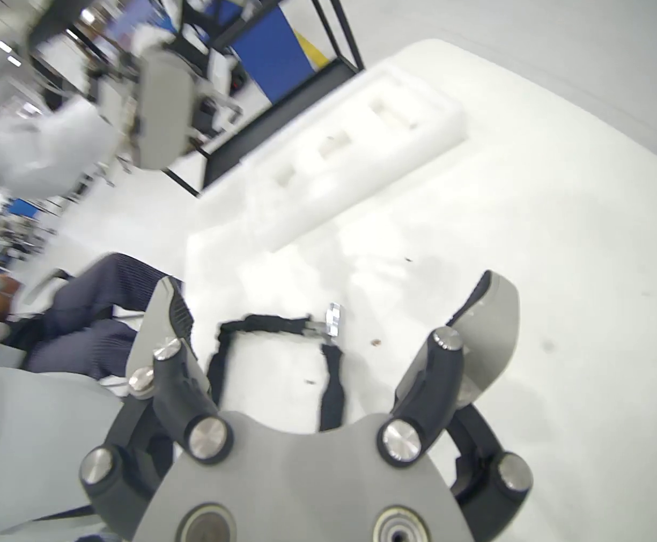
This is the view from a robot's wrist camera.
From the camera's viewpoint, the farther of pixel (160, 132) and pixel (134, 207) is pixel (134, 207).
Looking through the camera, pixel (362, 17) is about two thousand thirty millimetres away.
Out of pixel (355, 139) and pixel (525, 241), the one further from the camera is pixel (355, 139).
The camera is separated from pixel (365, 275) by two hundred ninety-five millimetres.
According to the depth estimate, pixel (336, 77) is one thousand thirty-two millimetres from the camera.
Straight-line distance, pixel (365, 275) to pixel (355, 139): one hundred ninety-six millimetres.
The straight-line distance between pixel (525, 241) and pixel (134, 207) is three thousand eighteen millimetres.
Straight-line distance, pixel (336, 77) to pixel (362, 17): one thousand six hundred eighty-five millimetres.
